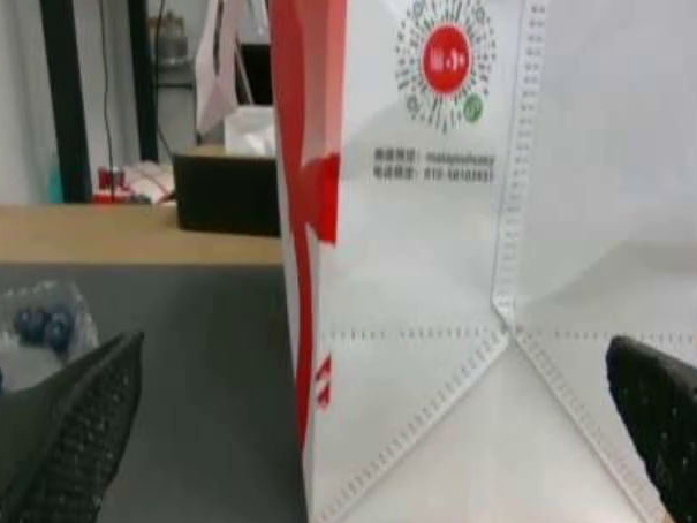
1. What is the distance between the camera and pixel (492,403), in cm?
Around 28.5 cm.
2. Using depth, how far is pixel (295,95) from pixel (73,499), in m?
Approximately 0.234 m.
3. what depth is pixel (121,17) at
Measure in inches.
51.3 in or so.
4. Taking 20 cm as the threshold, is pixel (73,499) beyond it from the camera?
nope
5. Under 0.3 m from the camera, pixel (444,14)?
yep
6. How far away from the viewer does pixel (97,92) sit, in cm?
Maybe 113.0 cm.
